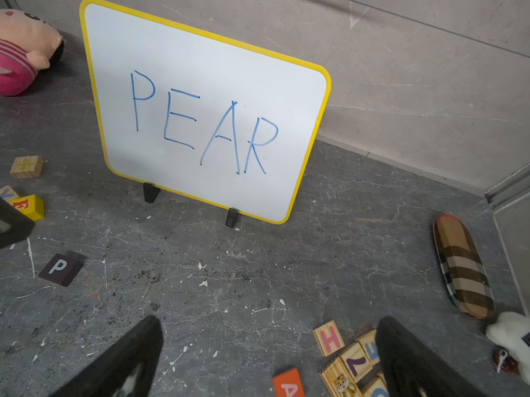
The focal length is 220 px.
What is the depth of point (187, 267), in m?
0.317
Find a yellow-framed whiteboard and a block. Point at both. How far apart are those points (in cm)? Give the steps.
Yellow-framed whiteboard: at (207, 113), depth ≈ 28.7 cm
Block: at (288, 385), depth ≈ 25.4 cm
Difference in the image plane ≈ 31.9 cm
Depth difference = 28.7 − 25.4 = 3.3 cm
Straight-line distance = √(difference in the image plane² + depth difference²) = √(31.9² + 3.3²) = 32.1 cm
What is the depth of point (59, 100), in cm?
44.2
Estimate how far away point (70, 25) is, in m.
0.507
